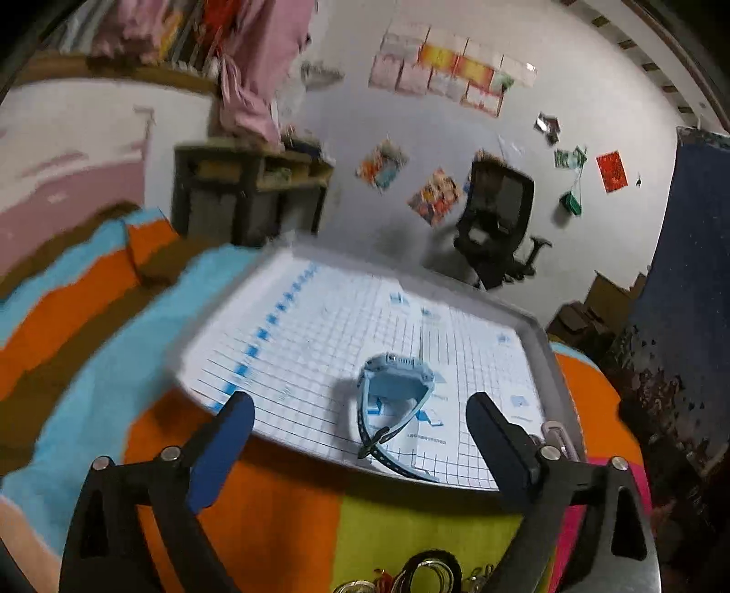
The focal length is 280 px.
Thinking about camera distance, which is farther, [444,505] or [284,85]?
[284,85]

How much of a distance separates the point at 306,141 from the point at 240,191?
66.5 cm

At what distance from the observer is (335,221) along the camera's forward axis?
198.3 cm

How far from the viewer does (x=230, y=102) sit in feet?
2.577

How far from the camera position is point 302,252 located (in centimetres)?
33.5

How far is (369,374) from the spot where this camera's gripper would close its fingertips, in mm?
60

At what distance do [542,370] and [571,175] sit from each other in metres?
2.193

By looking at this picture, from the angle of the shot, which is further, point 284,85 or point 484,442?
point 284,85

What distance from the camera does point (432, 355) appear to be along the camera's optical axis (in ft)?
0.857

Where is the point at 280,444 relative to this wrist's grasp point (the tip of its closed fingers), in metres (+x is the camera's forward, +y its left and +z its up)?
(0.011, 0.045, -0.037)

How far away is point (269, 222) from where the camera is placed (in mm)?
1901

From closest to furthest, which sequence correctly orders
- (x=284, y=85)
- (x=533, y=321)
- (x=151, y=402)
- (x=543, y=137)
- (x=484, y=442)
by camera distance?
(x=484, y=442), (x=151, y=402), (x=533, y=321), (x=284, y=85), (x=543, y=137)

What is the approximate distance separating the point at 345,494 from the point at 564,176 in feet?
7.817

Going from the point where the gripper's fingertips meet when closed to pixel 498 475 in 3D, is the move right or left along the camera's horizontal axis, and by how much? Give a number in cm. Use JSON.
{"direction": "right", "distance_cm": 4.7}

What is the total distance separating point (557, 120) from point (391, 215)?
158.6 centimetres

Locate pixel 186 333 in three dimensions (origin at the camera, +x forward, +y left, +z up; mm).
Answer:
(177, 128, -12)

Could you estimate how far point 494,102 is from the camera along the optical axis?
1380mm

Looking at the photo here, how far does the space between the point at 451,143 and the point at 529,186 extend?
30.87 inches

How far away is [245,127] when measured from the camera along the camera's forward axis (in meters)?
0.842

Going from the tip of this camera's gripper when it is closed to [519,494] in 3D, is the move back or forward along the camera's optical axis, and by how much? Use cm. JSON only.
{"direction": "back", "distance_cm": 6.9}

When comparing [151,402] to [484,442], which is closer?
[484,442]

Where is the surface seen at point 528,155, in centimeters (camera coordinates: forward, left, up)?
(151.8, -121.8, 117.6)

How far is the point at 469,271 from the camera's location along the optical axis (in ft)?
6.599

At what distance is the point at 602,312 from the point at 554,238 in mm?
909

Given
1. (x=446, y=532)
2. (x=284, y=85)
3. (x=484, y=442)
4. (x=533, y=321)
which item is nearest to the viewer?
(x=484, y=442)

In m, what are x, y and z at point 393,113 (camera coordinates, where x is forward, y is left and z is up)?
(1.557, -0.225, 1.408)

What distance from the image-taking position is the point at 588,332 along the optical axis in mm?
973
